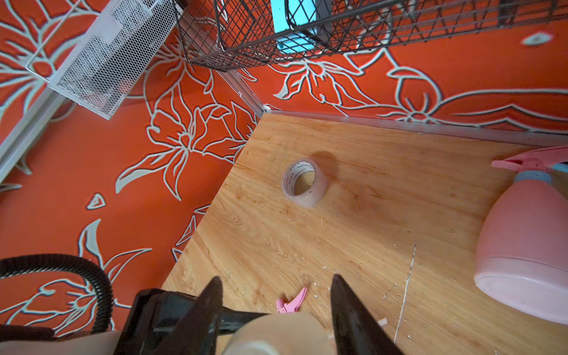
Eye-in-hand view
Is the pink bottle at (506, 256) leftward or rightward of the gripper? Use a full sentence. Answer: Aligning the TCP with the pink bottle at (506, 256) requires a shift to the right.
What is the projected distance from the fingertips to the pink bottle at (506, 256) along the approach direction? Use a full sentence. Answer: The fingertips would draw level with the pink bottle at (506, 256) after a forward move of 8.0 centimetres.
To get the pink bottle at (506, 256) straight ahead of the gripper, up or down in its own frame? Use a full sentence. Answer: In gripper coordinates, pointing straight at the pink bottle at (506, 256) requires the gripper to move down.
